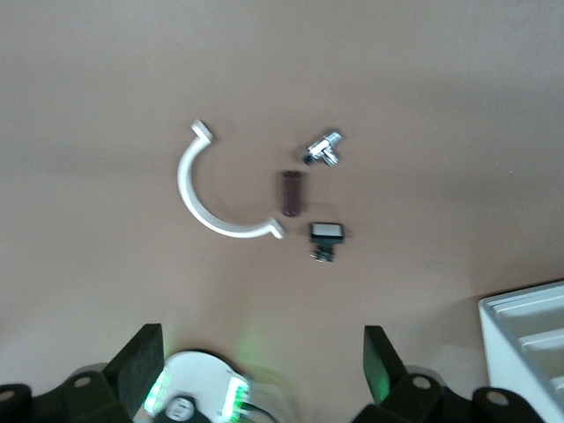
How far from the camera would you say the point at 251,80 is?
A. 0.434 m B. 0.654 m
A. 0.434 m
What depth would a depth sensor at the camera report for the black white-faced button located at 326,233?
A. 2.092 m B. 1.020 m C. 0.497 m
C. 0.497 m
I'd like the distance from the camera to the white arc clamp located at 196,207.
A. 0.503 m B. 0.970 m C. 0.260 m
A. 0.503 m
